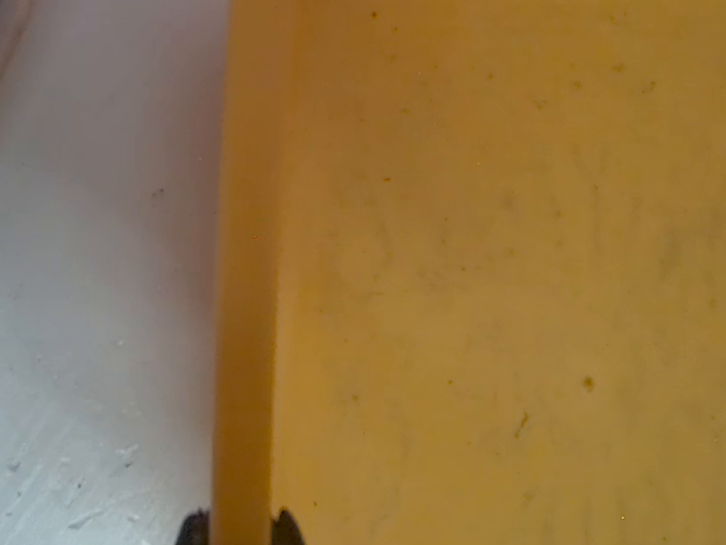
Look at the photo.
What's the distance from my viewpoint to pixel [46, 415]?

~13 centimetres

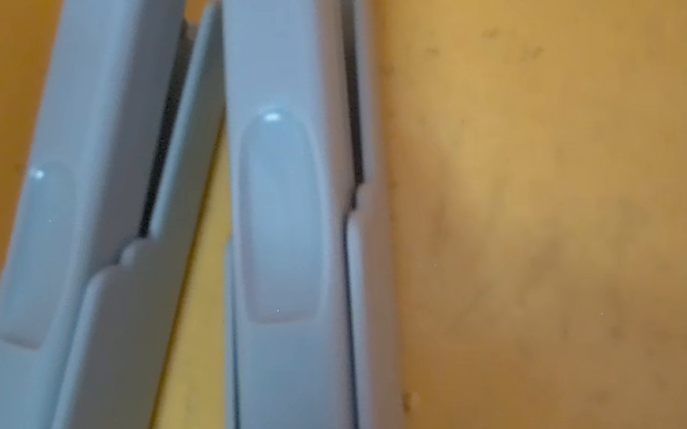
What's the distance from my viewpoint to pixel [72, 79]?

~12 centimetres

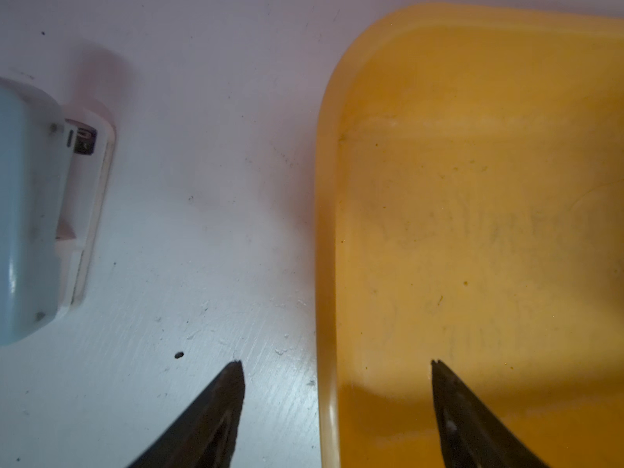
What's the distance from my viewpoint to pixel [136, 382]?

~16 centimetres

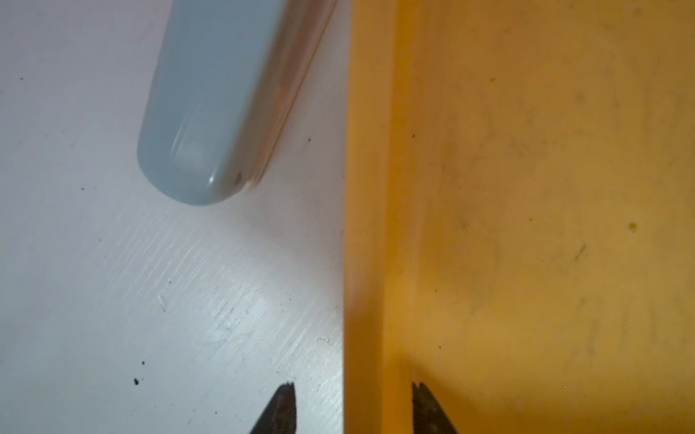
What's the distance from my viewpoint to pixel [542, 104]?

~12 centimetres

